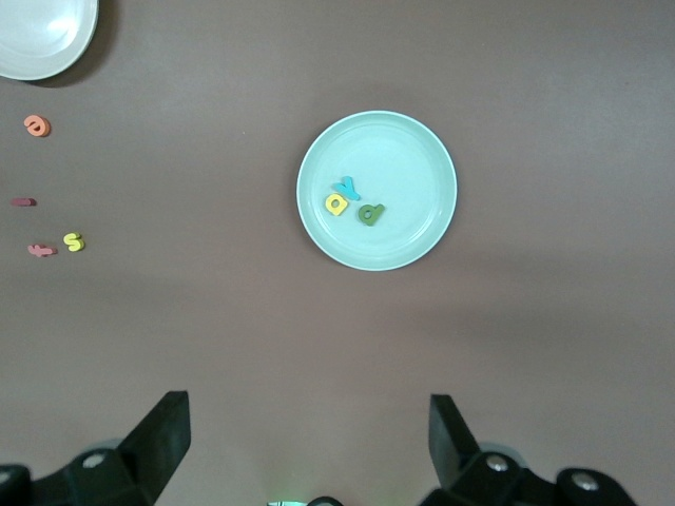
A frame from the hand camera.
How far must the fingertips go to be at the blue plate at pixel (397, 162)?
(1) 9.0 cm
(2) 14.8 cm
(3) 40.3 cm
(4) 24.4 cm
Answer: 3
